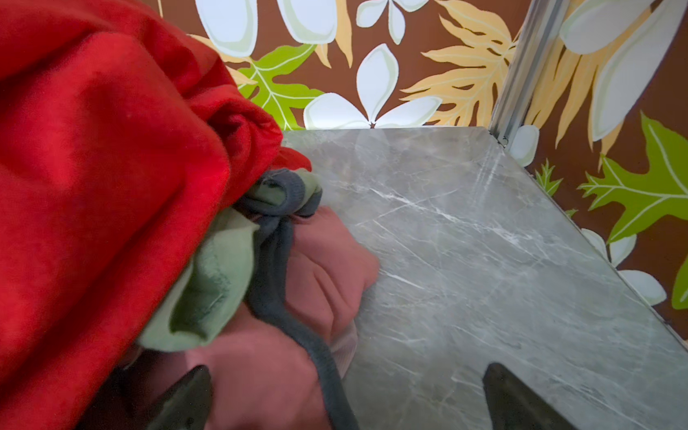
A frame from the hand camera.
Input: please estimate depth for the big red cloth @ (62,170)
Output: 6.6 cm.
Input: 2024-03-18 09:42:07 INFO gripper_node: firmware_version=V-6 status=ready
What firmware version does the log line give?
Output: The log line gives the firmware version as V-6.
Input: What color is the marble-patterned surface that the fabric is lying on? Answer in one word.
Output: Gray
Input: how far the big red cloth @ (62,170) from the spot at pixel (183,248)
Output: 4.0 cm.
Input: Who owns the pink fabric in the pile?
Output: Can't tell from the photo.
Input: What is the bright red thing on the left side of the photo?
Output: It is a piece of soft red fabric, bunched up in a pile with other cloth.
